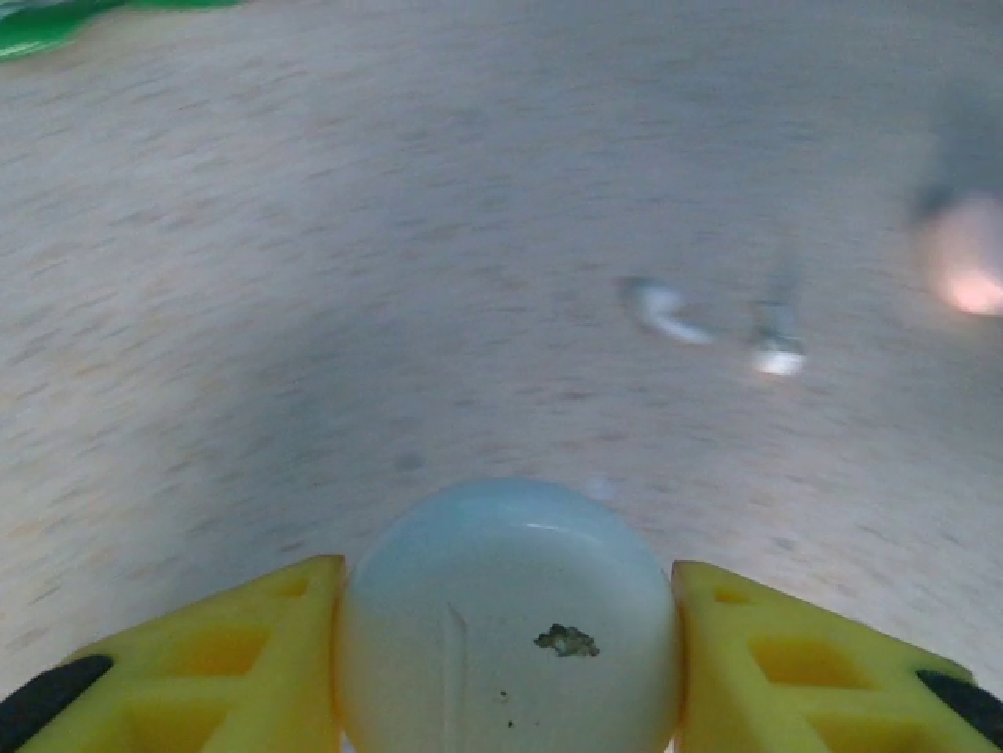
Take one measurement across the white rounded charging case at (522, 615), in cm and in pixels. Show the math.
Real size: about 4.2 cm
Opposite edges: (345, 615), (674, 615)
Size in pixels = 674 - 345 = 329 px
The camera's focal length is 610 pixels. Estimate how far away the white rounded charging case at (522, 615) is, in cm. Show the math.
Depth = focal length * real size / size in pixels = 610 * 4.2 / 329 = 7.8 cm
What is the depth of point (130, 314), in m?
0.180
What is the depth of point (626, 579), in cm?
7.7
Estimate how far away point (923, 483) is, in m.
0.244
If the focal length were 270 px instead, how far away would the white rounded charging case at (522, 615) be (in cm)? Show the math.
Depth = focal length * real size / size in pixels = 270 * 4.2 / 329 = 3.4 cm
